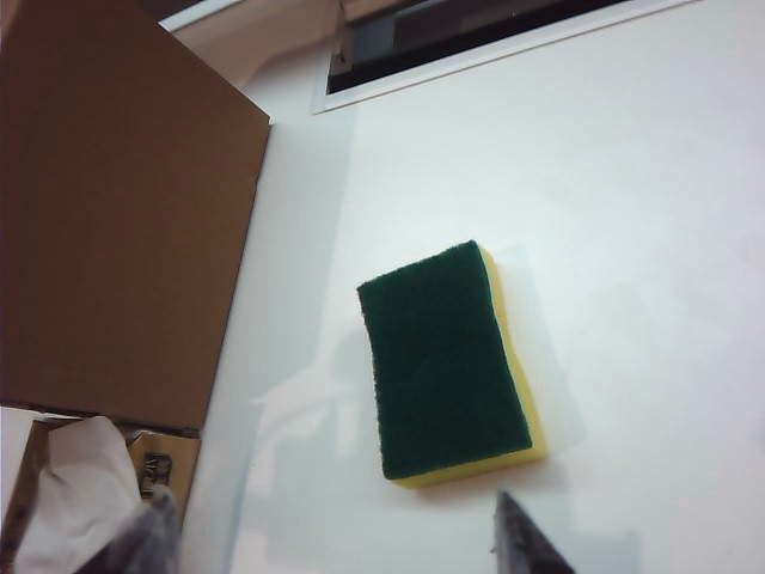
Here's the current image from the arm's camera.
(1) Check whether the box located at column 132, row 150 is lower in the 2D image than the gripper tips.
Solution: No
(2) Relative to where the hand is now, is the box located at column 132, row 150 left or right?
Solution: Left
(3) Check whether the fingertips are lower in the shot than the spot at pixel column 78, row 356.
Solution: Yes
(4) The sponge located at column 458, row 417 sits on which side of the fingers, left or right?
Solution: Right
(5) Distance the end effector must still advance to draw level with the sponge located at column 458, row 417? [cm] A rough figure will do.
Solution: 11 centimetres
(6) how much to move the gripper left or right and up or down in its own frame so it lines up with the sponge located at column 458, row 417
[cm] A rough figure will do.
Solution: Right 4 centimetres; down 9 centimetres
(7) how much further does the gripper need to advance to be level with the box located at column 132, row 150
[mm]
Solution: 244 millimetres
